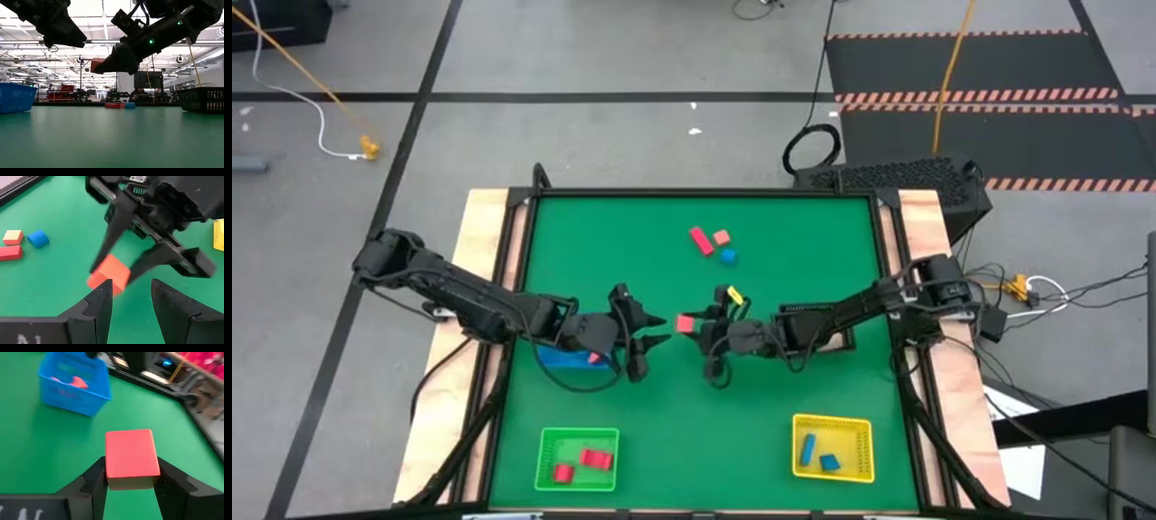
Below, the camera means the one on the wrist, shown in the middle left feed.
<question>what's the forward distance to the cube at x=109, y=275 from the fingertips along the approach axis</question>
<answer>0.035 meters from the fingertips.</answer>
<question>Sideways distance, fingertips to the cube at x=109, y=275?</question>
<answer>0.018 meters left to line up with the cube at x=109, y=275.</answer>
